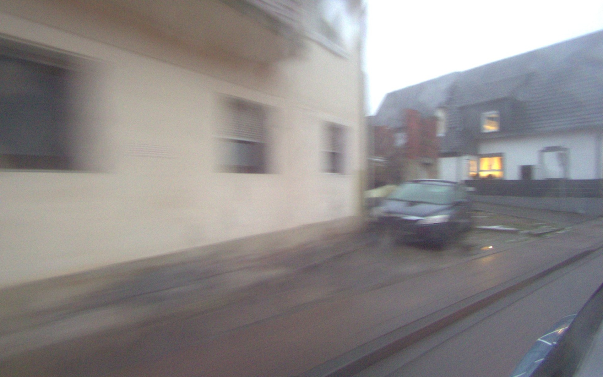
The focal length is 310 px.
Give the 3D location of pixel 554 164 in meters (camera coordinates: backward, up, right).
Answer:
(-16.62, 1.06, 13.69)

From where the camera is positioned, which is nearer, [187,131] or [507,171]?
[187,131]

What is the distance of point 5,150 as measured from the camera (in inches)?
123

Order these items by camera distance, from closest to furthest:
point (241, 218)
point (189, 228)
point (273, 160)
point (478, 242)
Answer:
point (189, 228) < point (241, 218) < point (273, 160) < point (478, 242)

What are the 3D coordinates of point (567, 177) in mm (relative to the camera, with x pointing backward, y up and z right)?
(-14766, 339, 12772)

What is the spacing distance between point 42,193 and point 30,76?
1.23 meters

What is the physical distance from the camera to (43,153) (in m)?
3.34

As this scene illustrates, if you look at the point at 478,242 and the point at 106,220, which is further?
the point at 478,242

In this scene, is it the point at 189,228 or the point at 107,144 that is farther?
the point at 189,228

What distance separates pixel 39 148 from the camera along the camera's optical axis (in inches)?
132

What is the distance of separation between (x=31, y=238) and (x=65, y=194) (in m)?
0.49

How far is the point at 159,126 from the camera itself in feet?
13.3

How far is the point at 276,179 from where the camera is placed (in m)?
5.89

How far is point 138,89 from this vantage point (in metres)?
3.82

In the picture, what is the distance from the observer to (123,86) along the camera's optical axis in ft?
12.0

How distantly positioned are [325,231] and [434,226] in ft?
7.61

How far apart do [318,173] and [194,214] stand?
3.24m

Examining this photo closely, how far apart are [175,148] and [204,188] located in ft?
2.29

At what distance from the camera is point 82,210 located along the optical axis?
3.36 metres

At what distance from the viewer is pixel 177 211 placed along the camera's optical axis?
4.24m

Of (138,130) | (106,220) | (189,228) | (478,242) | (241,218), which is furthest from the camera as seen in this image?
(478,242)

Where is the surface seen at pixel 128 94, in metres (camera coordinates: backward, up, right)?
(-3.71, 1.03, -2.01)

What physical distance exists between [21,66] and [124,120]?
1.03 m
